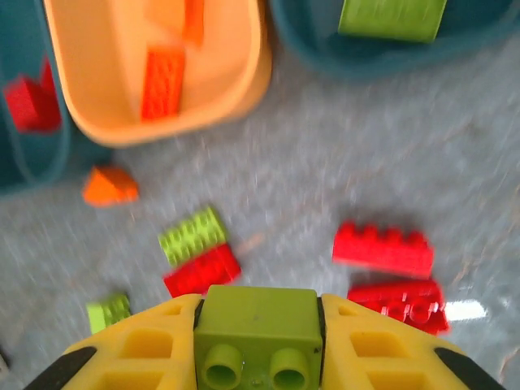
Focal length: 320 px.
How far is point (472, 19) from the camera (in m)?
0.207
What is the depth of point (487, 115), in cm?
21.2
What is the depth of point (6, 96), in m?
0.306
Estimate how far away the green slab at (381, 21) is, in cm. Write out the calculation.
True size ≈ 6.5 cm
Edges: (339, 21), (441, 21)
Size in pixels = 441 - 339 = 102 px
Depth = focal length * true size / size in pixels = 320 * 6.5 / 102 = 20.4 cm
